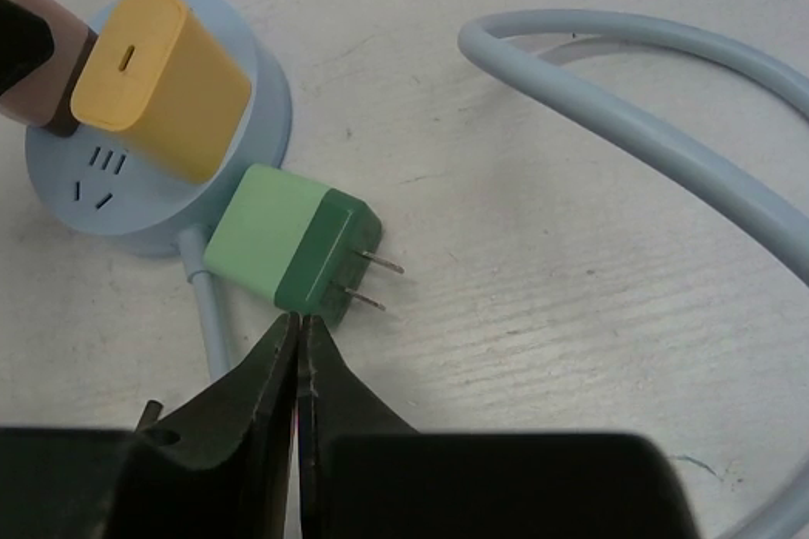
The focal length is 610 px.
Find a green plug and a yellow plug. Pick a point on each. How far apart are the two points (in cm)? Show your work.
Green plug: pixel (295, 240), depth: about 18.6 cm
Yellow plug: pixel (161, 85), depth: about 16.5 cm
Offset across the image: about 5.5 cm
Depth offset = 18.6 - 16.5 = 2.1 cm
Straight-line distance = sqrt(offset across the image^2 + depth offset^2) = sqrt(5.5^2 + 2.1^2) = 5.9 cm
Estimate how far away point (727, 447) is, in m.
0.157
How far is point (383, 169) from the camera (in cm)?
21.1
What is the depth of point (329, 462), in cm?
3.4
